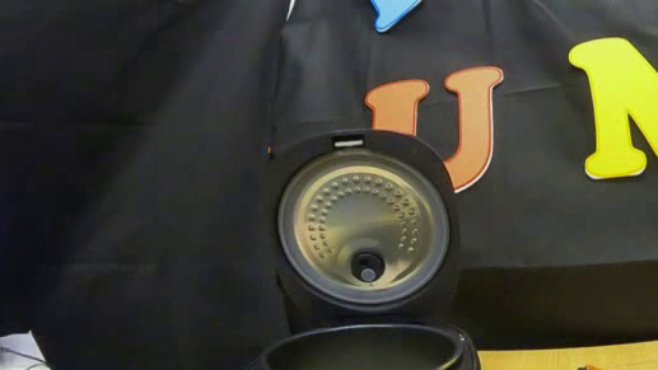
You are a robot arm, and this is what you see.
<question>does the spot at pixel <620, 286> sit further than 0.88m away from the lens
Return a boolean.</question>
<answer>false</answer>
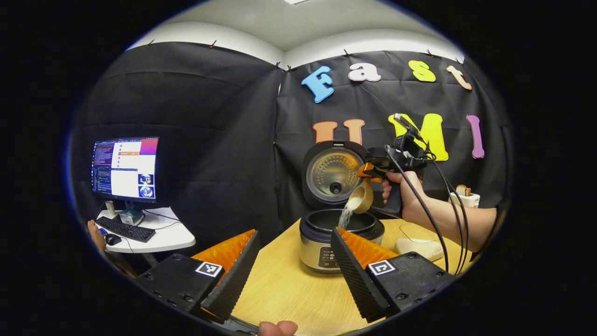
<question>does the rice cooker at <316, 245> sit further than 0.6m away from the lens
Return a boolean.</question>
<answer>false</answer>
